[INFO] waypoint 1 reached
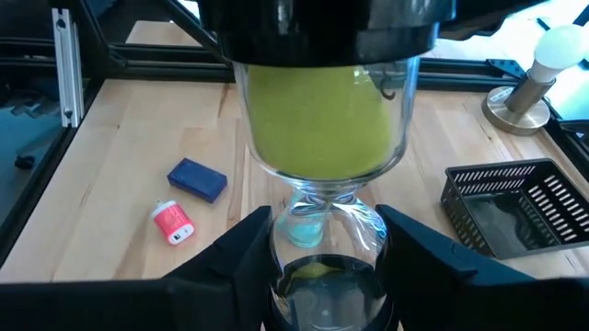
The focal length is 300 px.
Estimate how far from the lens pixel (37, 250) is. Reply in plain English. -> Relative to the camera, pixel (37, 250) sits at a depth of 30.2 centimetres.
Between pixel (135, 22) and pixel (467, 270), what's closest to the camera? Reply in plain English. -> Comparing how far pixel (135, 22) and pixel (467, 270) are from the camera, the nearer is pixel (467, 270).
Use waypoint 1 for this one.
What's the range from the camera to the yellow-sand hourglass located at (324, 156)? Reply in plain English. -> From where the picture was taken, the yellow-sand hourglass located at (324, 156) is about 7.0 centimetres away.
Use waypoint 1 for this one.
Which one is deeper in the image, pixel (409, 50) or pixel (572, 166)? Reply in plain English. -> Of pixel (572, 166) and pixel (409, 50), the more remote from the camera is pixel (572, 166).
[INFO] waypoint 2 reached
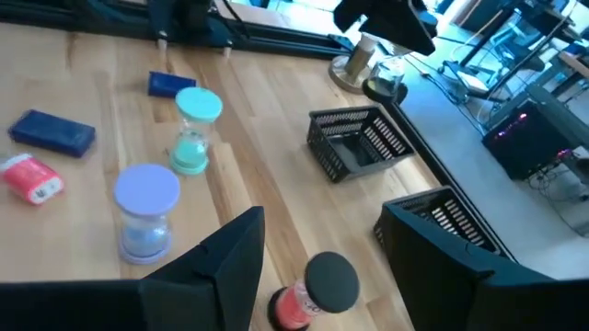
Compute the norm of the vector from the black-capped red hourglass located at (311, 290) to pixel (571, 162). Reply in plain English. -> In the real scene, the black-capped red hourglass located at (311, 290) and pixel (571, 162) are separated by 322.6 centimetres, point to point.
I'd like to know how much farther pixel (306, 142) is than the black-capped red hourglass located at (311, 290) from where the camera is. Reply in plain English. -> Taking the black-capped red hourglass located at (311, 290) as the reference, pixel (306, 142) is farther away by 25.0 centimetres.
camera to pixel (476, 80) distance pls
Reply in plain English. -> The camera is separated from pixel (476, 80) by 336.7 centimetres.
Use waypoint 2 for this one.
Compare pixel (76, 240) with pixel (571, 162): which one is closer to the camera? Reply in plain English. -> Between pixel (76, 240) and pixel (571, 162), the one that comes first in depth is pixel (76, 240).
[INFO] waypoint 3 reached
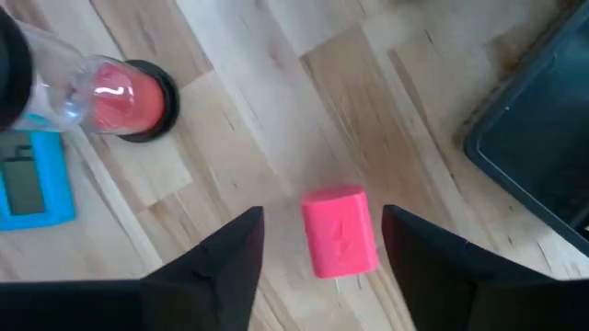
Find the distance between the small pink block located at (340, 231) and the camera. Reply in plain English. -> Measured from the camera, the small pink block located at (340, 231) is 14.2 centimetres away.
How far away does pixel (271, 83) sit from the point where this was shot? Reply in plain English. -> Pixel (271, 83) has a depth from the camera of 16.9 centimetres.
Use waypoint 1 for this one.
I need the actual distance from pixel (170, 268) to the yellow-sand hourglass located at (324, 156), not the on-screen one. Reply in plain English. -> The actual distance between pixel (170, 268) and the yellow-sand hourglass located at (324, 156) is close to 29.5 centimetres.
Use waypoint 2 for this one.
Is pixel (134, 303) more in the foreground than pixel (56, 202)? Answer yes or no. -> yes
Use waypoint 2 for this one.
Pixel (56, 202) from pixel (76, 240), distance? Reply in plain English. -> The real-world distance between pixel (56, 202) and pixel (76, 240) is approximately 4.5 centimetres.
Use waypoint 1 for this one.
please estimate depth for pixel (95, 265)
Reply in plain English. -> Pixel (95, 265) is at a depth of 29.9 centimetres.
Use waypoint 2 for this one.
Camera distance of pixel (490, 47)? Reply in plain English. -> Relative to the camera, pixel (490, 47) sits at a depth of 350.7 centimetres.
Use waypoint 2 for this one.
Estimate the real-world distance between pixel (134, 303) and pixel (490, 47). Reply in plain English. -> Pixel (134, 303) and pixel (490, 47) sit about 439.2 centimetres from each other.
